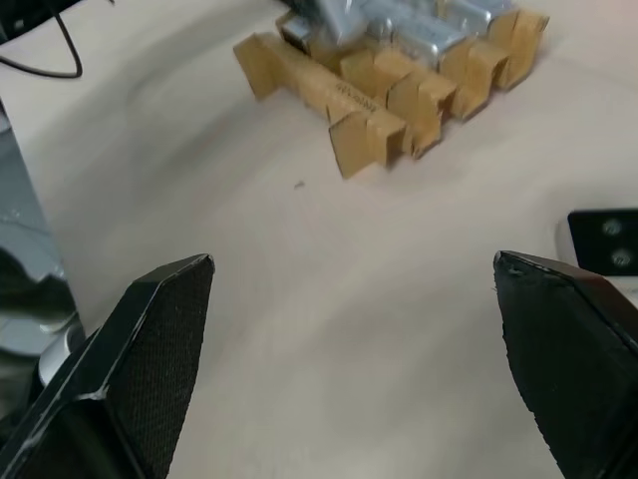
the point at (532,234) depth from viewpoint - 9 inches
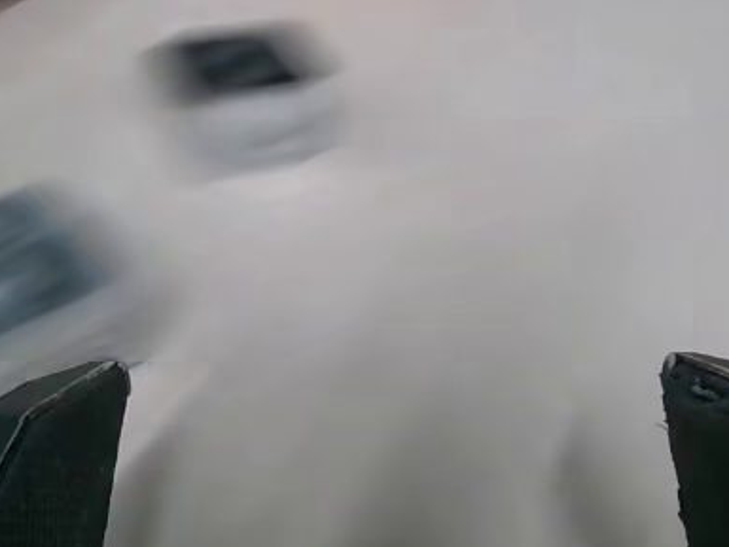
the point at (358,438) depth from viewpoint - 6 inches
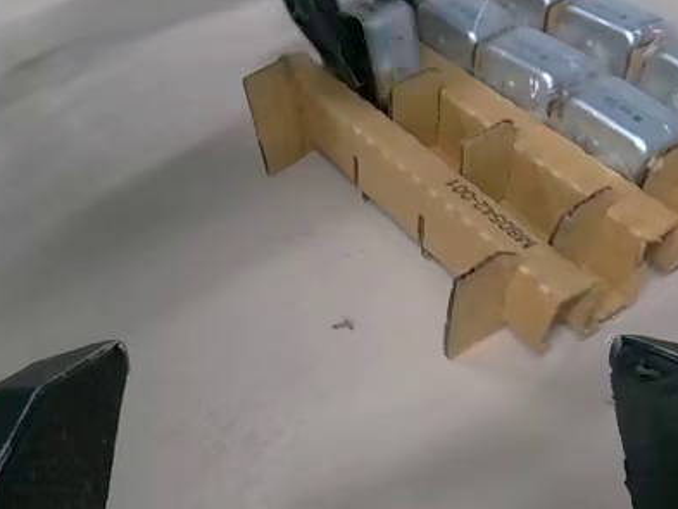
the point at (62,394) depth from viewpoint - 3 inches
